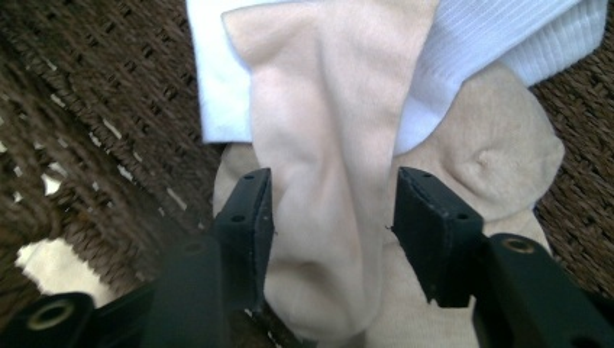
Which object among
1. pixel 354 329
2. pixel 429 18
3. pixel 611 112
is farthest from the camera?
pixel 611 112

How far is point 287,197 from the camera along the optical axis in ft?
0.486

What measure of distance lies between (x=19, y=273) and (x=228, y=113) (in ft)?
0.308

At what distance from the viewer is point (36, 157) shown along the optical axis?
121 mm

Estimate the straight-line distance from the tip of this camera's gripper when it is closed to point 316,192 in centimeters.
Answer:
3.1

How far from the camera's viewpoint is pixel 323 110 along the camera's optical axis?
0.137 m

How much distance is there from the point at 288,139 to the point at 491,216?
0.093m

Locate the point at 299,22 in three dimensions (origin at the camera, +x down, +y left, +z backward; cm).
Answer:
(-6.1, 0.3, -12.7)

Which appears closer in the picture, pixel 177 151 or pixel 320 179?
pixel 320 179

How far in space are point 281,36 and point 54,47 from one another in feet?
0.443

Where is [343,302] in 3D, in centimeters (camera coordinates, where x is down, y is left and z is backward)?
(5.6, -1.6, -13.7)

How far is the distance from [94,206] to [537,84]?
0.211 metres

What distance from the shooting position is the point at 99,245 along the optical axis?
11.9cm

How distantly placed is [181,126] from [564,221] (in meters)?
0.206

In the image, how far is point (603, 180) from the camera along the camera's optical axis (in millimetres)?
157

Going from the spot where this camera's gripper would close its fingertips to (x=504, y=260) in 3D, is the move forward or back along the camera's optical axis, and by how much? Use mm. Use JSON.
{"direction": "back", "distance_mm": 50}

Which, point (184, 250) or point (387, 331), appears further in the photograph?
point (387, 331)

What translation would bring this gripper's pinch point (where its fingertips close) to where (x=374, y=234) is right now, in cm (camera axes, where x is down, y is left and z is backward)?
(1.7, -1.7, -0.9)

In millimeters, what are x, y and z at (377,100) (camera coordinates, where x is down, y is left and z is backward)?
(-26, -26, -114)

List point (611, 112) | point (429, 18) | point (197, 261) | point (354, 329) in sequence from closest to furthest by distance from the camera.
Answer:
1. point (197, 261)
2. point (429, 18)
3. point (354, 329)
4. point (611, 112)

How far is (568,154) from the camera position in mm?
158

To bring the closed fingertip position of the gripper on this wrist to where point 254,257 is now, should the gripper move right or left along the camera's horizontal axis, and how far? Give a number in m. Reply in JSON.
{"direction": "left", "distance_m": 0.021}

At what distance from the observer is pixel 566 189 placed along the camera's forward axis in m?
0.158

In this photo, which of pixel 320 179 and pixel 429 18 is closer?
pixel 429 18

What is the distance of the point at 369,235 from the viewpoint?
125 millimetres

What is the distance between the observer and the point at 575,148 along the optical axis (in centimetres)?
15.7

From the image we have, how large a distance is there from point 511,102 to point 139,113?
0.181 meters
